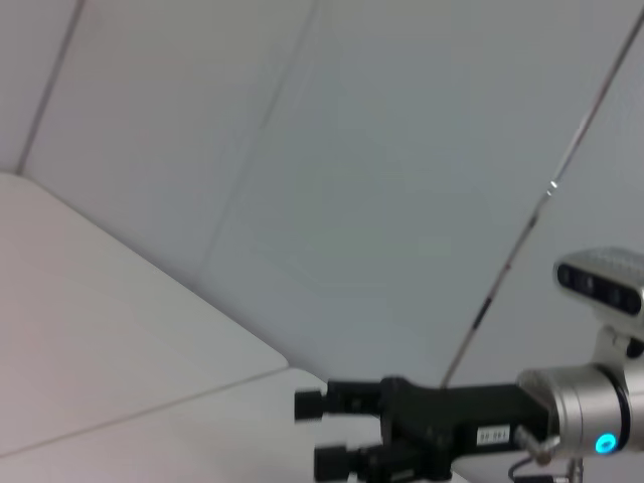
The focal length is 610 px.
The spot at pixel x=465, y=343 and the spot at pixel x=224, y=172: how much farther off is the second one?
12.3 centimeters

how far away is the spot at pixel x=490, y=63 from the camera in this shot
73.0 centimeters

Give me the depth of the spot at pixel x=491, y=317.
73.0 centimeters

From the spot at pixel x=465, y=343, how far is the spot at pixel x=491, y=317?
4.5 centimeters

